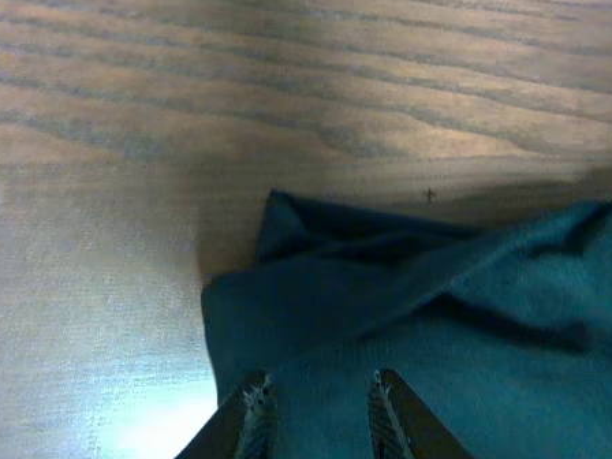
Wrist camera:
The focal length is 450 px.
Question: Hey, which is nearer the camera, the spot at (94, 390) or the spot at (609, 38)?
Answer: spot at (94, 390)

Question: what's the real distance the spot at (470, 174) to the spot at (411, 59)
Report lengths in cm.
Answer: 5.8

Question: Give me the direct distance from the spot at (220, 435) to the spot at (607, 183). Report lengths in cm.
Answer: 22.4

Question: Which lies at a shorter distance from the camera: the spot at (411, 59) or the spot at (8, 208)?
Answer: spot at (8, 208)

